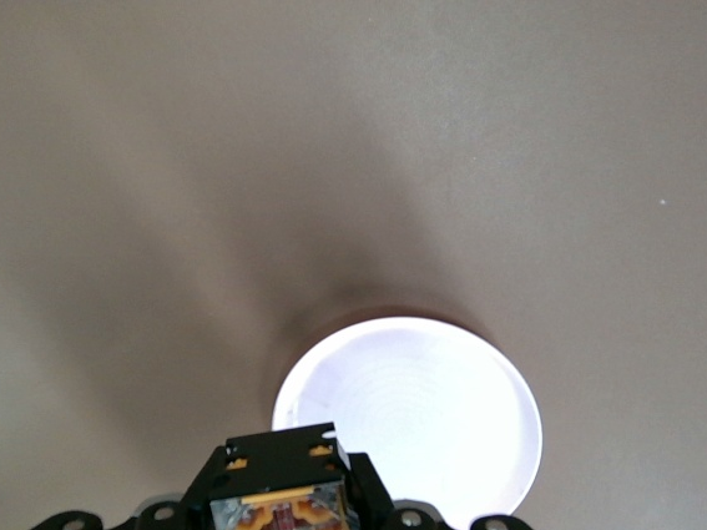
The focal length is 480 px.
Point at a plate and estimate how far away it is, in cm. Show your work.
Pixel: (439, 417)
Opposite edges: (314, 347), (535, 475)
Size in the image = √((535 − 314)² + (475 − 347)²) = 255 px
Actual size ≈ 17.3 cm
Depth = focal length × actual size / size in the image = 480 × 17.3 / 255 = 32.6 cm
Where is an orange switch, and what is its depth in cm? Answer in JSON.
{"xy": [286, 504], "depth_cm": 11.8}
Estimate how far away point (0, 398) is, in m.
0.39
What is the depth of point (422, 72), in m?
0.28
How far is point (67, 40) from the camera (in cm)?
30.3
